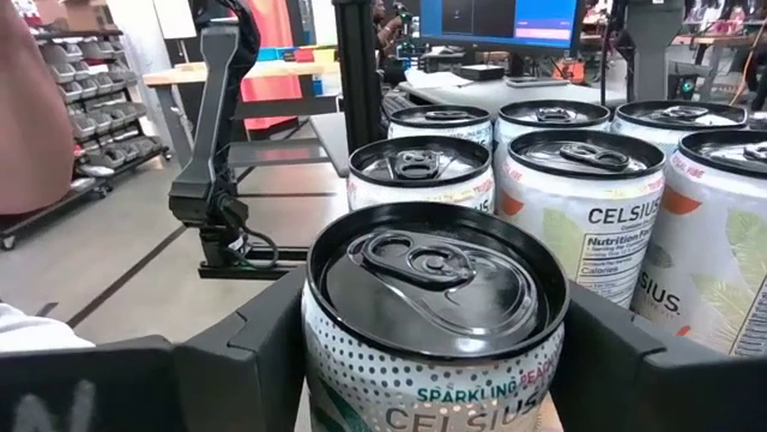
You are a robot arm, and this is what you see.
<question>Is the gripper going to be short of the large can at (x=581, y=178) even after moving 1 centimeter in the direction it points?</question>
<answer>Yes.</answer>
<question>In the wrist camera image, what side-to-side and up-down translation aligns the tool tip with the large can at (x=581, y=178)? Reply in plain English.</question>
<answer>Needs 5.2 centimeters right and 2.4 centimeters up to point at the large can at (x=581, y=178).</answer>
